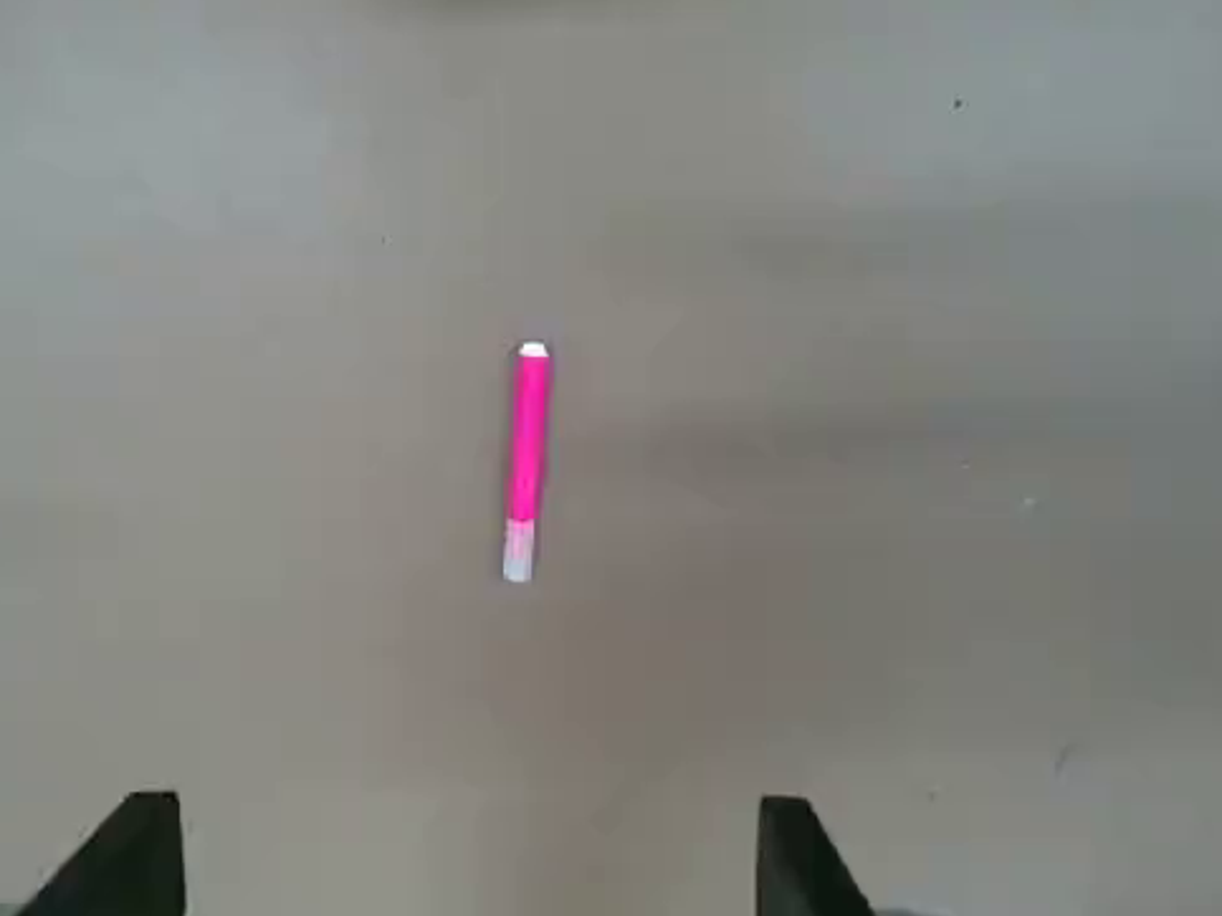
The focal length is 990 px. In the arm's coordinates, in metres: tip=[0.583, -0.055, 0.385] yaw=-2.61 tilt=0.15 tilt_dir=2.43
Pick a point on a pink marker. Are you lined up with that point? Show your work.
Pink marker: pixel (532, 375)
Spot straight below the gripper: (490, 395)
Offset right in the image ≈ 0.023 m
Offset up in the image ≈ 0.012 m
Image right, in the arm's axes = (cos(yaw), sin(yaw)) = (cos(-2.61), sin(-2.61)) = (-0.862, -0.507)
Image up, in the arm's axes = (-sin(yaw), cos(yaw)) = (0.507, -0.862)
Move = offset right · image right + offset up · image up = 0.023 · (-0.862, -0.507) + 0.012 · (0.507, -0.862) = (-0.014, -0.022) m
New position = tip + move = (0.583, -0.055) + (-0.014, -0.022) = (0.569, -0.077) m
Length of the move = √((-0.014)² + (-0.022)²) = 0.026 m
Lined up (within 0.02 m)? 0.026 ≥ 0.02, so no
